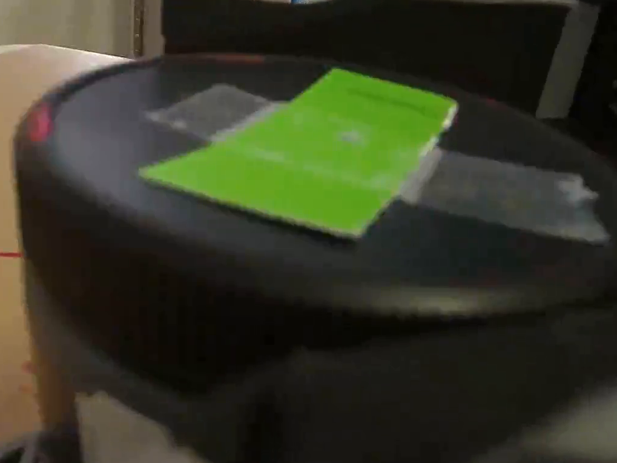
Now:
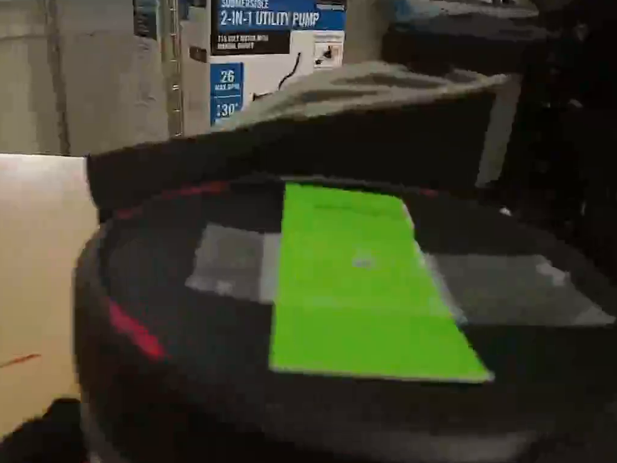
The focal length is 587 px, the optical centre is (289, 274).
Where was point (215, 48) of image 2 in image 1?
out of view
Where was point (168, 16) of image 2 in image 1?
out of view
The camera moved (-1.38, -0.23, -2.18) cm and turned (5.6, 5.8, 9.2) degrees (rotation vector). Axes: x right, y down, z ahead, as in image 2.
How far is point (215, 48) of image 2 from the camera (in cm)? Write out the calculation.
Match in image 1: out of view, so can't triangulate
Depth by eye ≈ 65.9 cm
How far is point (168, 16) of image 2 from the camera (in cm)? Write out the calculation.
Match in image 1: out of view, so can't triangulate
Depth by eye ≈ 57.9 cm
